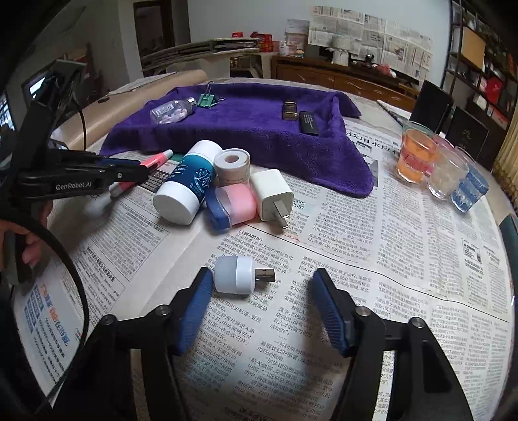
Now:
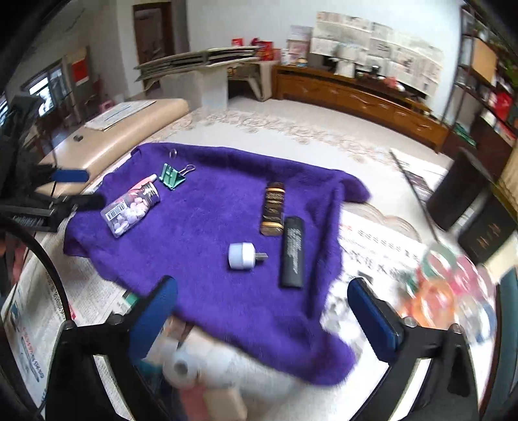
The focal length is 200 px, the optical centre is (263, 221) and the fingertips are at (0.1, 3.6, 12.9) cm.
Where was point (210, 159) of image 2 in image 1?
[237, 92]
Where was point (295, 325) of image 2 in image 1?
[318, 146]
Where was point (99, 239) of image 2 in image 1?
[149, 128]
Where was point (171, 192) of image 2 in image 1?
[208, 109]
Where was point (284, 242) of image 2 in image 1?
[301, 120]
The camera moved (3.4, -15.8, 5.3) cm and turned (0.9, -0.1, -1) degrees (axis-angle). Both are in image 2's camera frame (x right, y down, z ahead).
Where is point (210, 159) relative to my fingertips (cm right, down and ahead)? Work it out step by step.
Same point in image 1: (237, 92)
Lens distortion: too large to triangulate
Depth by eye ≈ 28.0 cm
Right of the camera ≈ -7.8 cm
Down from the camera ≈ -9.1 cm
From the fingertips = (right, down, depth) − fingertips = (-7.8, -9.1, 28.0) − (0.1, 3.6, 12.9) = (-7.9, -12.7, 15.1) cm
Between the fingers? no
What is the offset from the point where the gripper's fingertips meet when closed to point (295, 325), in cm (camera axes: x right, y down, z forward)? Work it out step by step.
Same point in image 1: (318, 146)
Lens distortion: too large to triangulate
Depth by eye ≈ 13.0 cm
Right of the camera ≈ 2.3 cm
Down from the camera ≈ 7.6 cm
From the fingertips = (right, down, depth) − fingertips = (2.3, 7.6, 13.0) − (0.1, 3.6, 12.9) = (2.2, 4.0, 0.1) cm
Between the fingers? no
